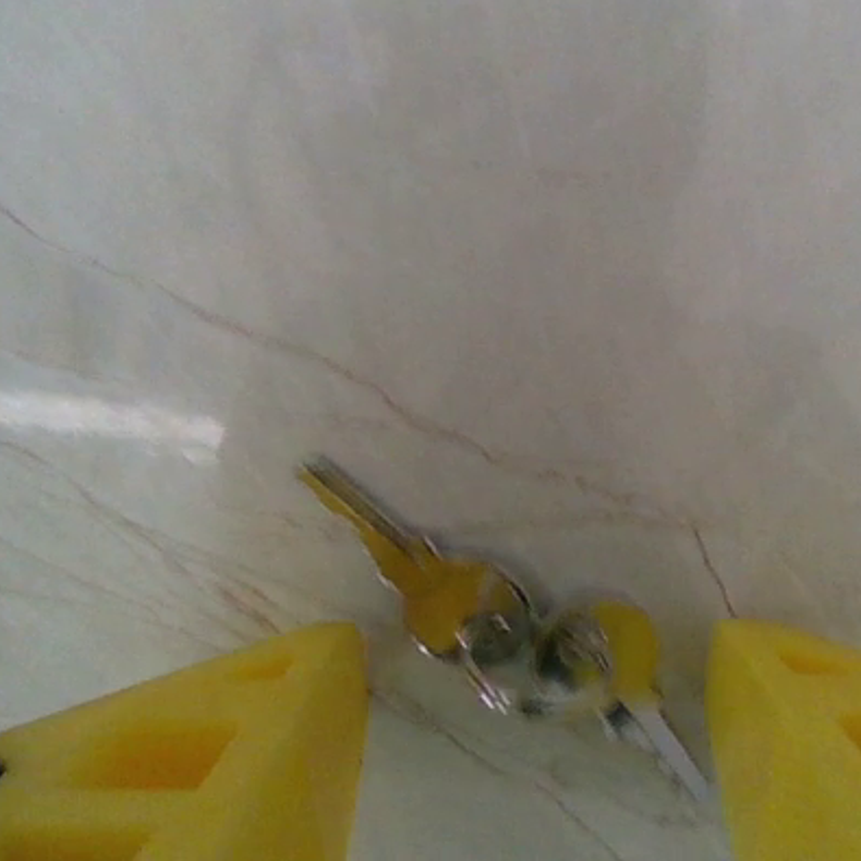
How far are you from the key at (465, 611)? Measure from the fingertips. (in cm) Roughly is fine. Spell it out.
one centimetre
